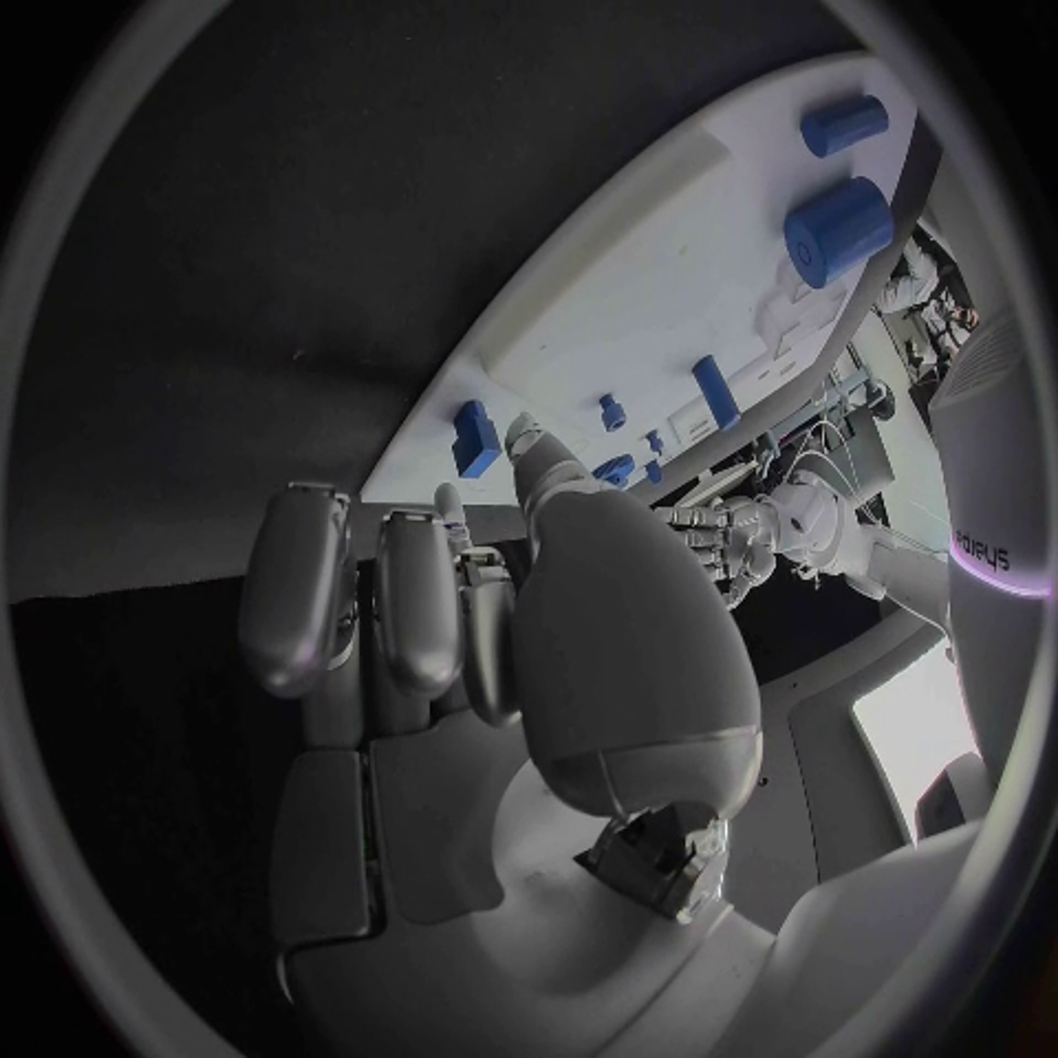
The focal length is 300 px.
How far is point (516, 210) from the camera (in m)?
0.075
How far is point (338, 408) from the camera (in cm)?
11.2
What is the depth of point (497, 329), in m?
0.101
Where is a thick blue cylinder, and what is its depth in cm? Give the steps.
Location: (715, 386)
Opposite edges: (701, 362), (733, 427)
Span in pixels = √((733 − 701)² + (427 − 362)²) = 72 px
Real span ≈ 3.8 cm
Distance from the camera = focal length × real span / span in pixels = 300 × 3.8 / 72 = 15.8 cm
